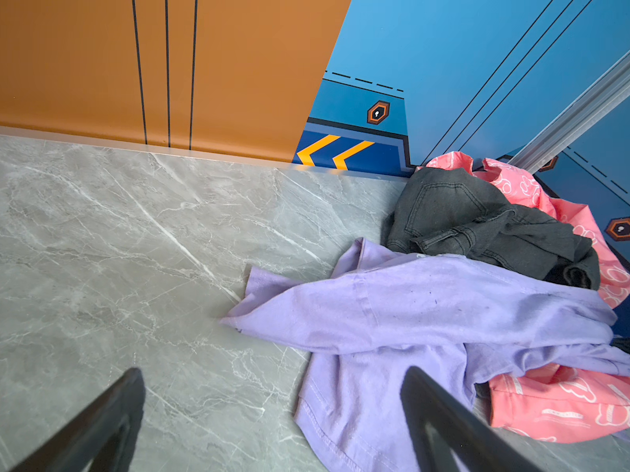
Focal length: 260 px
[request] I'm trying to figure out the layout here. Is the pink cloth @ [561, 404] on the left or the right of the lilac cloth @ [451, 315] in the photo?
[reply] right
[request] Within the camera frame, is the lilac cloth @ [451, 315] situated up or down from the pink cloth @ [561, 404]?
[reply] up
